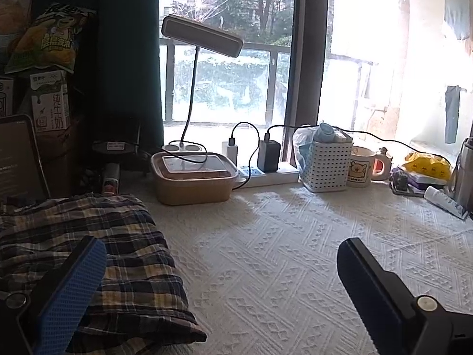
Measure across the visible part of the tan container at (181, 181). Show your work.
Actual size ≈ 15.4 cm
Opposite edges: (154, 178), (236, 178)
Size in pixels = 236 - 154 = 82 px
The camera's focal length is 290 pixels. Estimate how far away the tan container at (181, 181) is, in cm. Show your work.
Depth = focal length * actual size / size in pixels = 290 * 15.4 / 82 = 54.5 cm
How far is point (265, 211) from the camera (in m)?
0.546
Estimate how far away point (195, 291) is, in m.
0.337
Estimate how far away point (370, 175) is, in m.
0.660
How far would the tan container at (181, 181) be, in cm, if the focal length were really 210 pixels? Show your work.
Depth = focal length * actual size / size in pixels = 210 * 15.4 / 82 = 39.4 cm
